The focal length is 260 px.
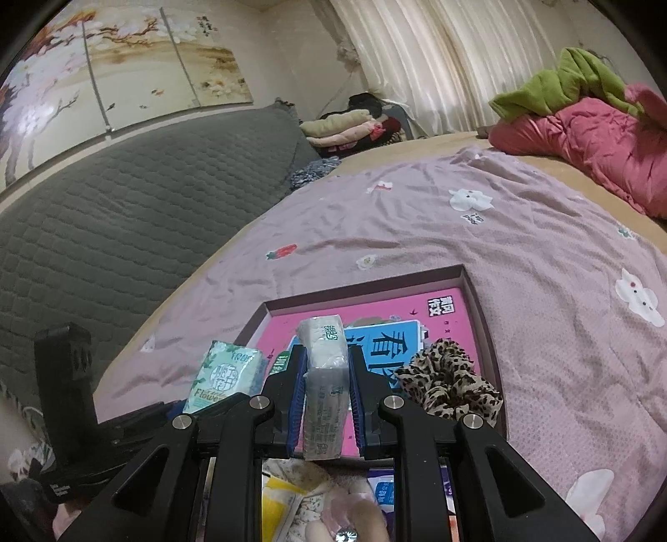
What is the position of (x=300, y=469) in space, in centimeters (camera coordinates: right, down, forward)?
(-2.2, 14.2, 16.2)

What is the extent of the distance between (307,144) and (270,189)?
0.69 m

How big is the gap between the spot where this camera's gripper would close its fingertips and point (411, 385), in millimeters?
92

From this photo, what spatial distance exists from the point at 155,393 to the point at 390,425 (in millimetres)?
427

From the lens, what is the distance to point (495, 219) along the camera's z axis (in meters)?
0.36

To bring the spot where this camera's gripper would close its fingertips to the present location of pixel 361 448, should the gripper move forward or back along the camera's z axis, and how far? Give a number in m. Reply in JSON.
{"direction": "back", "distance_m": 0.066}

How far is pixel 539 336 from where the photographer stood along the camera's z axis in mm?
188

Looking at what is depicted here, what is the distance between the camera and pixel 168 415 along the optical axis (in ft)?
0.54

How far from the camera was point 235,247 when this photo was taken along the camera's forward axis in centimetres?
74.5

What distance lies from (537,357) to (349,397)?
19.4 centimetres

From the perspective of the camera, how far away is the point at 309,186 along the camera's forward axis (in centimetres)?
101.6

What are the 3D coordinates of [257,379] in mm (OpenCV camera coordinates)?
(-58, 75, 192)

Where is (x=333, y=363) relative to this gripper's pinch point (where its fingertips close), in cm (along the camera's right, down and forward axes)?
(0.1, -0.3, -2.1)

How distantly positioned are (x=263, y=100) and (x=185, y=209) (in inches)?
57.53

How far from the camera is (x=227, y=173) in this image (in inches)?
38.05

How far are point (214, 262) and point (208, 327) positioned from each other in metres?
0.36

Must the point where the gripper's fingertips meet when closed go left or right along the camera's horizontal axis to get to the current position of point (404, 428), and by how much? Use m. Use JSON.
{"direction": "right", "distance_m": 0.020}

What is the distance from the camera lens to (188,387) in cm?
33.3

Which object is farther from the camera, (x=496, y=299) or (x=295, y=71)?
(x=295, y=71)

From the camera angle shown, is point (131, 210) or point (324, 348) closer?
point (324, 348)

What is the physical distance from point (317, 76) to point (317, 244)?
2643mm

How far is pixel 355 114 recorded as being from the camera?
1529mm

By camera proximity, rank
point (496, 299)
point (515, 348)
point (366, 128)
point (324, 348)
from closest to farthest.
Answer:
point (324, 348), point (515, 348), point (496, 299), point (366, 128)

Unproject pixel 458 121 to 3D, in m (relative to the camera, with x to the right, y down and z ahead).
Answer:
(1.305, -1.656, 1.972)

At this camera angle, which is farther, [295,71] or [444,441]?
[295,71]

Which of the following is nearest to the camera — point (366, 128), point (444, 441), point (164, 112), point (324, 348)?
point (444, 441)

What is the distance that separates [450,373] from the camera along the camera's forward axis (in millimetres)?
171
